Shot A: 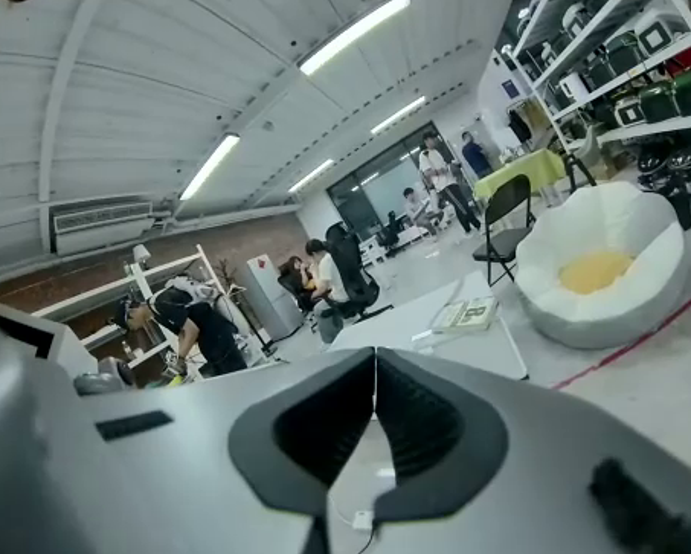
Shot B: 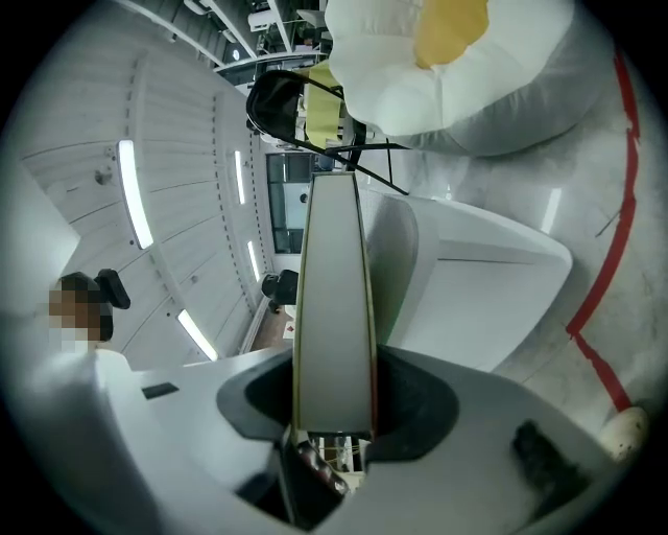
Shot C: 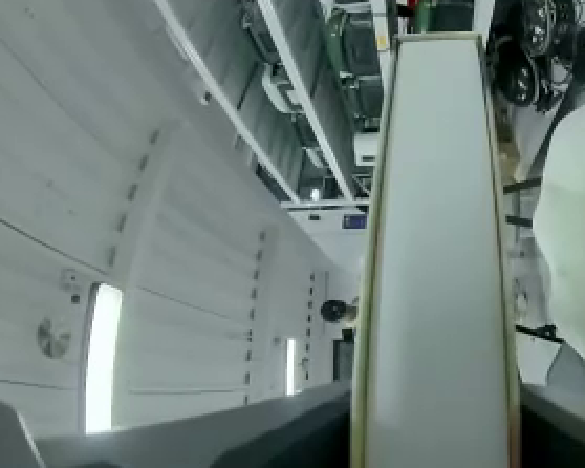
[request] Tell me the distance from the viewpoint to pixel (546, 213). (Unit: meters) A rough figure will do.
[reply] That's 0.6m.
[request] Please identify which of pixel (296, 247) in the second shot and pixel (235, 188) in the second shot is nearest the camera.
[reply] That would be pixel (235, 188) in the second shot.
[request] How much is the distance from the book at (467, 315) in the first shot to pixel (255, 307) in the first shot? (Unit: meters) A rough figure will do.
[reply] It comes to 4.1m.
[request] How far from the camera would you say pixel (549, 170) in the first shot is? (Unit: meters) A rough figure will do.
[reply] Estimated at 1.8m.
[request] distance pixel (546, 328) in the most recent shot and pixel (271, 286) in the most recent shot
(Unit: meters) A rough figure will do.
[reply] Close to 3.5m.
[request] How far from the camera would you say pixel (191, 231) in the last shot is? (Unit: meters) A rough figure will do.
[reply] I'd estimate 3.1m.
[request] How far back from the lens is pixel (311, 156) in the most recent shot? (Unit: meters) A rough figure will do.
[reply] Maybe 2.4m.
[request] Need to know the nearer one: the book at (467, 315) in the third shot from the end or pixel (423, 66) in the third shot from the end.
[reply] The book at (467, 315) in the third shot from the end is nearer.
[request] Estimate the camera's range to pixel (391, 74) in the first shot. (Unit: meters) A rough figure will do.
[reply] I'd estimate 2.7m.
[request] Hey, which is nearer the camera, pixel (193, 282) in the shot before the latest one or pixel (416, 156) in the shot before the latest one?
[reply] That's pixel (416, 156) in the shot before the latest one.
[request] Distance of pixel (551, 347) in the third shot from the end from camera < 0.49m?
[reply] no
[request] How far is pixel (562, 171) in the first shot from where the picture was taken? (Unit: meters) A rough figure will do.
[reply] 1.7m from the camera.
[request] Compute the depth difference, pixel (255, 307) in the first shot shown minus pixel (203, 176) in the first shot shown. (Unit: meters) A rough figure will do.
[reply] 1.7m behind.
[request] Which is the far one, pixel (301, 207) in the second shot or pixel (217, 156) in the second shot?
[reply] Looks like pixel (301, 207) in the second shot.
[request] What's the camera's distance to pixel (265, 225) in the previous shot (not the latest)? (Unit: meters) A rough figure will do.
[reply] About 4.9m from the camera.
